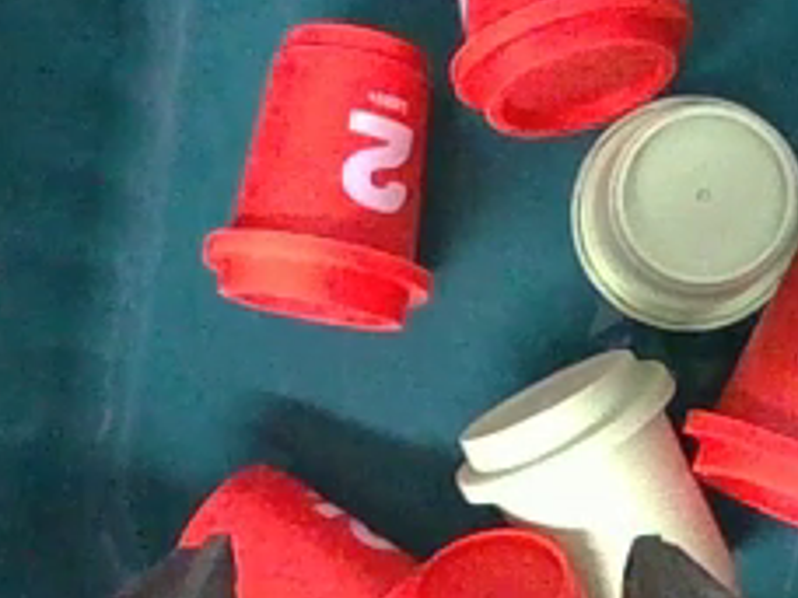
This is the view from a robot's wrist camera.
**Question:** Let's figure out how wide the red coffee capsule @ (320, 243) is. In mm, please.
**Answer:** It measures about 28 mm.

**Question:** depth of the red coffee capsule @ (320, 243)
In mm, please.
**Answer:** It's roughly 204 mm from the lens.

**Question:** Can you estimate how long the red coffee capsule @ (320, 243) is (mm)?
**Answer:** Somewhere around 46 mm.

